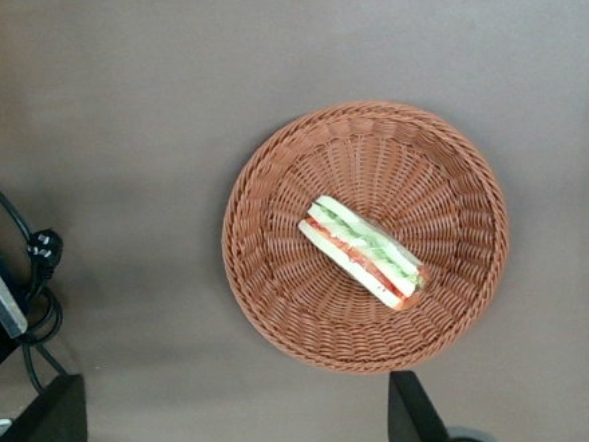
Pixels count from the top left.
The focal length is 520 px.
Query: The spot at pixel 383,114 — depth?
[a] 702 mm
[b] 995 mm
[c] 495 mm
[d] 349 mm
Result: c
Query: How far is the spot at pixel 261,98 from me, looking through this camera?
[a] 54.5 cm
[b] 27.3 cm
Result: a
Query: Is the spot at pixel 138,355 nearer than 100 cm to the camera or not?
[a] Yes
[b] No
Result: a
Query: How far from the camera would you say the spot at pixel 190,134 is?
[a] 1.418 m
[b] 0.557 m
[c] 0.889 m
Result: b
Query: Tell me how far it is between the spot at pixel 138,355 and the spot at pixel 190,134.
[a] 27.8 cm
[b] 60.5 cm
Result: a
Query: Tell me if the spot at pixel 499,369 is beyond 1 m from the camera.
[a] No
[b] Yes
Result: a
